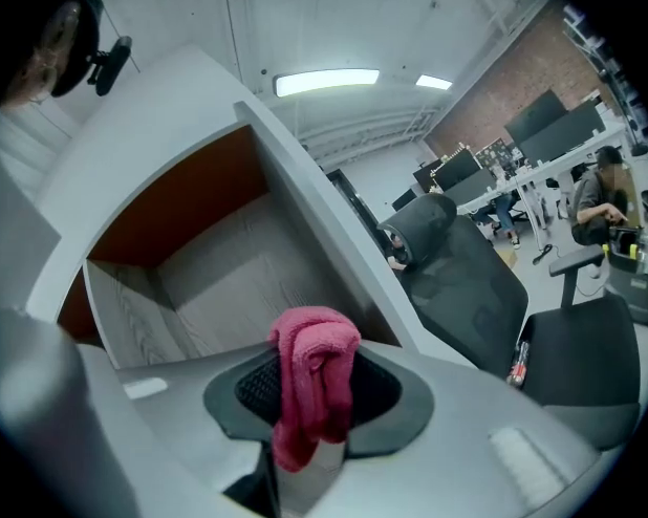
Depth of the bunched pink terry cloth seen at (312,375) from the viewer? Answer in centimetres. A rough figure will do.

8 centimetres

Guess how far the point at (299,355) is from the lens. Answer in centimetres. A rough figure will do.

7 centimetres

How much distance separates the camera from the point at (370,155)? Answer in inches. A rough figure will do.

133 inches

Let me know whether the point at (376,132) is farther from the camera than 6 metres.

no

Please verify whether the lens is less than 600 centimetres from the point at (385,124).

yes

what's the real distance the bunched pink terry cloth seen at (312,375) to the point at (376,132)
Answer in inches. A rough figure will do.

159 inches

